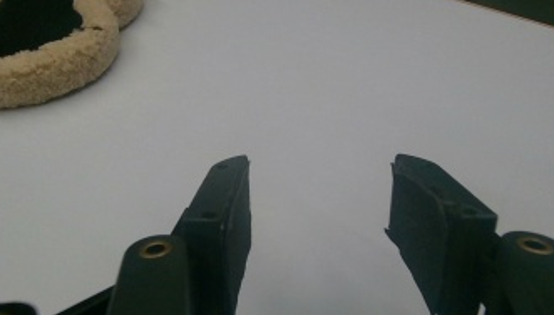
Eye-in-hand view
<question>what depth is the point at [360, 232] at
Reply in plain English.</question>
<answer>The z-distance from the camera to the point at [360, 232] is 0.184 m.</answer>
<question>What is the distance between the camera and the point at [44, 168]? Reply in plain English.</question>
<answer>The point at [44, 168] has a depth from the camera of 0.201 m.</answer>
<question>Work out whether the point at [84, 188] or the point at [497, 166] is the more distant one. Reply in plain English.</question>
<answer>Out of the point at [84, 188] and the point at [497, 166], the one further from the camera is the point at [497, 166].</answer>
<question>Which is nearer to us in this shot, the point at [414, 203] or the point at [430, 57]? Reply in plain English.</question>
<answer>Measured from the camera, the closer of the point at [414, 203] and the point at [430, 57] is the point at [414, 203].</answer>
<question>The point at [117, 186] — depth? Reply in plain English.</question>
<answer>The camera sees the point at [117, 186] at a depth of 0.195 m.</answer>
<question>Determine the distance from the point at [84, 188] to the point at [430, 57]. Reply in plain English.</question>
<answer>The distance from the point at [84, 188] to the point at [430, 57] is 0.289 m.</answer>
